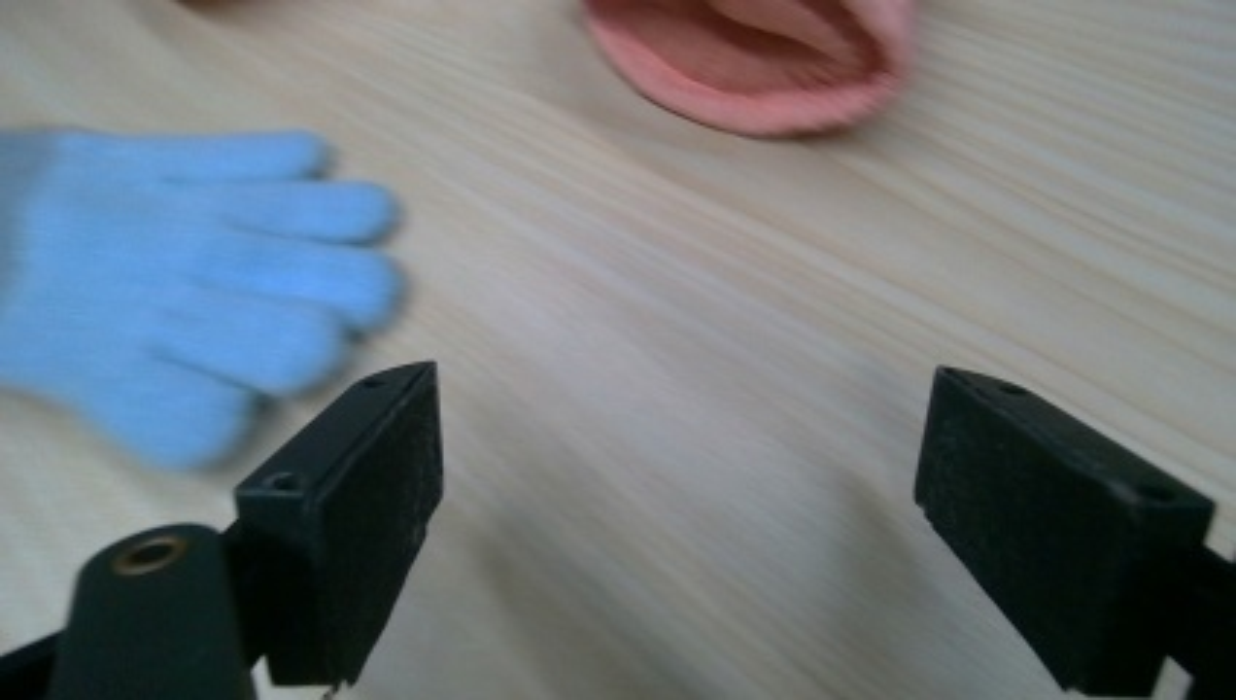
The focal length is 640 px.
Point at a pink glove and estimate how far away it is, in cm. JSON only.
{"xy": [762, 65], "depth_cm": 15.2}
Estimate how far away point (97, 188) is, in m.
0.140
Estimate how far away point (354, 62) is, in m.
0.178
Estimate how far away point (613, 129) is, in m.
0.162
